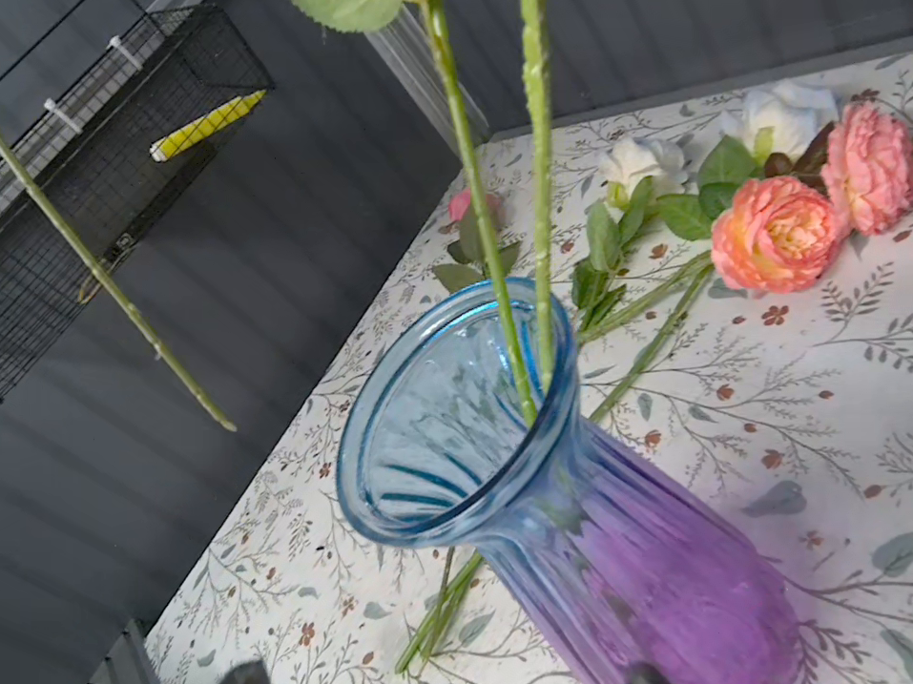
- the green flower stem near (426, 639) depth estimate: 446 mm
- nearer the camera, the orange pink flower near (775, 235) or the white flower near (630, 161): the orange pink flower
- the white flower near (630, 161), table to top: 62 mm
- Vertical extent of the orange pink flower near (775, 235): 58 mm
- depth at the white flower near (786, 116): 450 mm
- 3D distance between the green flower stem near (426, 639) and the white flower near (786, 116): 425 mm
